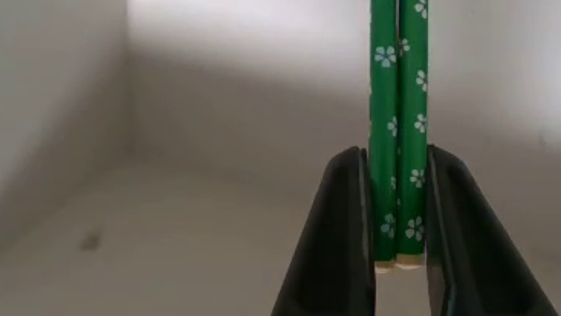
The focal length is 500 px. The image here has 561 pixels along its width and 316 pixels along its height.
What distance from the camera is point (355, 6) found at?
213 millimetres

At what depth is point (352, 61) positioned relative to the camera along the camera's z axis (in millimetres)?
225

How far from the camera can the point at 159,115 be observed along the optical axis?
0.867 feet

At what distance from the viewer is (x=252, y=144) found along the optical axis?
10.05 inches

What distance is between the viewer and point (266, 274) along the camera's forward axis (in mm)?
204

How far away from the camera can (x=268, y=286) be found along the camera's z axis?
0.649ft

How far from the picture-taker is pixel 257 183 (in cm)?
25.8

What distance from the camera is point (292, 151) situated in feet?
0.826

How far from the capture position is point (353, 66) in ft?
0.740
